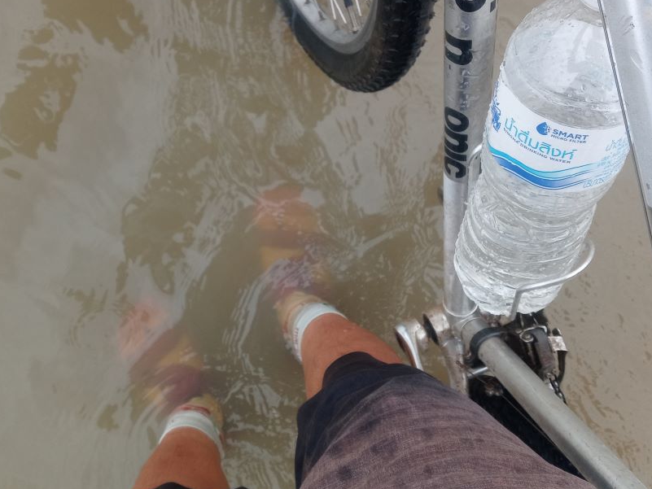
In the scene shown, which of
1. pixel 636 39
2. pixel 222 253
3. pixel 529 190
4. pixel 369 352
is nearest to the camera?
pixel 636 39

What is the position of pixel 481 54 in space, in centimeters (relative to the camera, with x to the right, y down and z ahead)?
(13, -16, 53)

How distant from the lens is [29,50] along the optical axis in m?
1.05

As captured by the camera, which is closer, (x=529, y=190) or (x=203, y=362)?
(x=529, y=190)

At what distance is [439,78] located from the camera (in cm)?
114

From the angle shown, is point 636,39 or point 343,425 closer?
point 636,39

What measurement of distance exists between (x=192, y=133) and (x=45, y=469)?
645mm

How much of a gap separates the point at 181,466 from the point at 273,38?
752mm

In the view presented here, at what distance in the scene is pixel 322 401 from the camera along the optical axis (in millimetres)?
760

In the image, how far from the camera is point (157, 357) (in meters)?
1.09

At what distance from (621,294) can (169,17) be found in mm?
955

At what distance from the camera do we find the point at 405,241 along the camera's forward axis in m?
1.13

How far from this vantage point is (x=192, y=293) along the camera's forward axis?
1103 millimetres

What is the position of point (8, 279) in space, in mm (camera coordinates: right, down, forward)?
(-563, 62, 1048)

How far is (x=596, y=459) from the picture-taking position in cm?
60

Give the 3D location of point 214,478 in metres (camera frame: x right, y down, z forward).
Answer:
(-0.17, 0.35, 0.92)

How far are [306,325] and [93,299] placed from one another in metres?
0.39

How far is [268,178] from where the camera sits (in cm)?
111

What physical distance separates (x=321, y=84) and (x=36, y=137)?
52 cm

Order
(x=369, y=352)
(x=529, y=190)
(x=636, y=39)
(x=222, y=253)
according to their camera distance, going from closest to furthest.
1. (x=636, y=39)
2. (x=529, y=190)
3. (x=369, y=352)
4. (x=222, y=253)

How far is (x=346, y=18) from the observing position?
1082 mm

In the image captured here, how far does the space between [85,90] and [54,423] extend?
0.59 m
